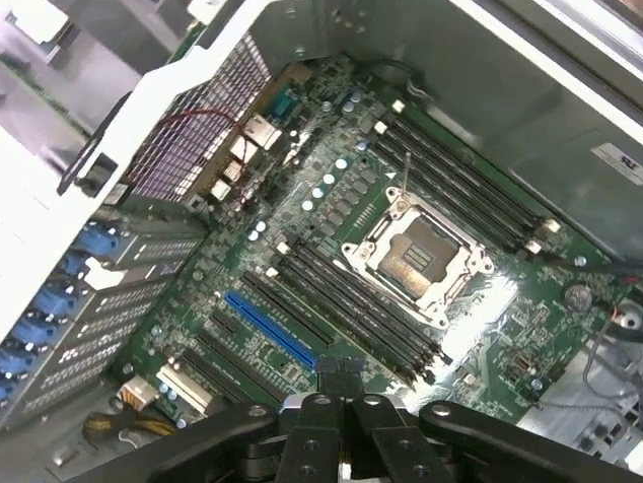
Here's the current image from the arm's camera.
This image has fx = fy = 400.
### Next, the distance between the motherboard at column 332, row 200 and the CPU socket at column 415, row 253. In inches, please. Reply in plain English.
Straight-line distance, the motherboard at column 332, row 200 to the CPU socket at column 415, row 253: 3.0 inches.

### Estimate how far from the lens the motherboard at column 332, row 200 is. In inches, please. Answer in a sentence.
In camera coordinates, the motherboard at column 332, row 200 has a depth of 12.5 inches.

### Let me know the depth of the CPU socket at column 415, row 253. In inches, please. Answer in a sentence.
Relative to the camera, the CPU socket at column 415, row 253 sits at a depth of 12.3 inches.

